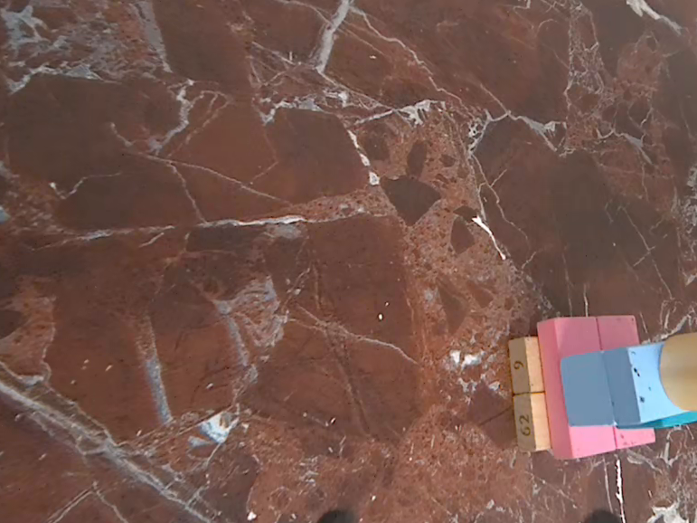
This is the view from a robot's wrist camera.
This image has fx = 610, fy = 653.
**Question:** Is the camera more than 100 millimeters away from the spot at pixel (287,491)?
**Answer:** yes

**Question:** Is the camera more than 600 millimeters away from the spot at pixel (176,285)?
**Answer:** no

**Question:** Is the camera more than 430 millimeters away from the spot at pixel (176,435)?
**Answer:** no

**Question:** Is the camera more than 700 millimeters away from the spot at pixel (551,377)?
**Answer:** no

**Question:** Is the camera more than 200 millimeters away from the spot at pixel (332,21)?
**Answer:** yes

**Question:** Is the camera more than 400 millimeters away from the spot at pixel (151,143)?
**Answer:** no

